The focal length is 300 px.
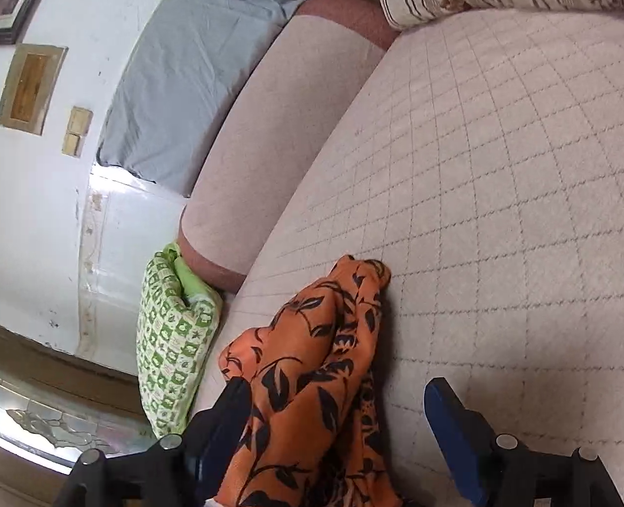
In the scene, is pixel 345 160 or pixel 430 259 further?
pixel 345 160

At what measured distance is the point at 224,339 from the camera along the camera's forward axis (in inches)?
26.70

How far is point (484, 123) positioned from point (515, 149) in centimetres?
5.2

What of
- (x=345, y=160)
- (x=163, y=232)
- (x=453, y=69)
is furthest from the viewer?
(x=163, y=232)

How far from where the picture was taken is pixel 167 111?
0.68 metres

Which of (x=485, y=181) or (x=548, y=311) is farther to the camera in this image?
(x=485, y=181)

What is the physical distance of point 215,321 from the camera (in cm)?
70.6

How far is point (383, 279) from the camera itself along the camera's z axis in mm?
250

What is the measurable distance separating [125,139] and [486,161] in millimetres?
881

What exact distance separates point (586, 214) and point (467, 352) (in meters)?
0.11

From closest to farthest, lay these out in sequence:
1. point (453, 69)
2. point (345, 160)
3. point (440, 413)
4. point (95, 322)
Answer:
point (440, 413), point (453, 69), point (345, 160), point (95, 322)

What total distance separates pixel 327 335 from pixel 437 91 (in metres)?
0.29

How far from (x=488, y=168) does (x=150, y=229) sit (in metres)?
1.06

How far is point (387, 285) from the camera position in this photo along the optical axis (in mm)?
251

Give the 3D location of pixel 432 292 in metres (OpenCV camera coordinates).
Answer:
(0.085, 0.027, 0.203)

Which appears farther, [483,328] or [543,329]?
[483,328]

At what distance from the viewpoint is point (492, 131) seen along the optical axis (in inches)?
7.89

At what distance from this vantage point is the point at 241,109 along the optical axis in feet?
2.06

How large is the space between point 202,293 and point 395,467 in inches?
26.20

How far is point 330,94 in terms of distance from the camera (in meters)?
0.56

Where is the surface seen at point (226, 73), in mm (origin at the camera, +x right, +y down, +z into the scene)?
(-213, -447, 631)

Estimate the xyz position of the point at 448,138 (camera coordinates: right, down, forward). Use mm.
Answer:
(123, -111, 248)

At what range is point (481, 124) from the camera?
214mm
